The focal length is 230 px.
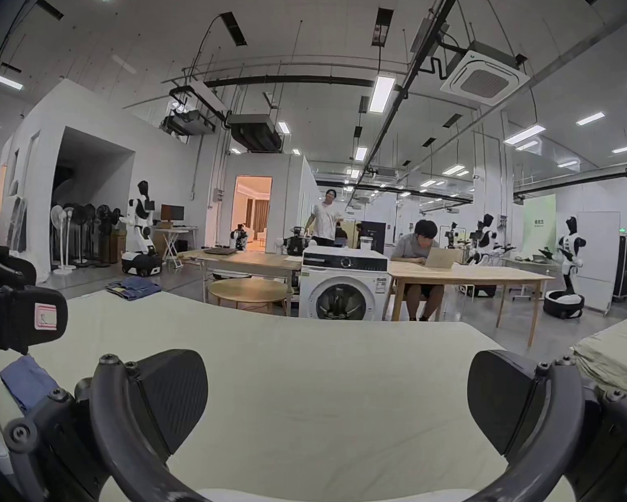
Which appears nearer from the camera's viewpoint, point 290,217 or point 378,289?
point 378,289

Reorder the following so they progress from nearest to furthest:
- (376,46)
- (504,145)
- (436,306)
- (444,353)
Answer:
(444,353) < (436,306) < (376,46) < (504,145)

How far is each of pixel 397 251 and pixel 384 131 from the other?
14.202 ft

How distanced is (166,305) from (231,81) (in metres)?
4.272

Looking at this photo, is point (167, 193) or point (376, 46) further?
point (167, 193)

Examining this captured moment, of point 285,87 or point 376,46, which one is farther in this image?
point 285,87

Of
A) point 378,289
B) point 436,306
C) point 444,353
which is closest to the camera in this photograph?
point 444,353

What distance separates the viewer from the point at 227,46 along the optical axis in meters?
3.930

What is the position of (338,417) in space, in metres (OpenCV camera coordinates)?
(0.049, 0.392, 0.458)

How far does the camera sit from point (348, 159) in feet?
29.946

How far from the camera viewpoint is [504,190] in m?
4.993

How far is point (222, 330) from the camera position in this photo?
0.873m

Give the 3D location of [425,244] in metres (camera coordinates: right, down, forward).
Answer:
(1.129, -0.056, 2.172)

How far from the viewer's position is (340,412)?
47.4 centimetres

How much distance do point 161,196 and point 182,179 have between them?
90.3 centimetres

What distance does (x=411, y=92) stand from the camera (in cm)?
519.5

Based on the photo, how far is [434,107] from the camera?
5647 millimetres

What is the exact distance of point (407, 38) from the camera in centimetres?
325.1

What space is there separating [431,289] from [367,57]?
204.10 inches

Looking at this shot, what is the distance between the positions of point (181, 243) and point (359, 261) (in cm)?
515.4

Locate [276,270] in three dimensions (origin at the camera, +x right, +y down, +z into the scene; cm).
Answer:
(-26.6, 13.7, 165.7)

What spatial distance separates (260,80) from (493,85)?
3.848 meters

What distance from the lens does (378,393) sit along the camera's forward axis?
0.546 meters
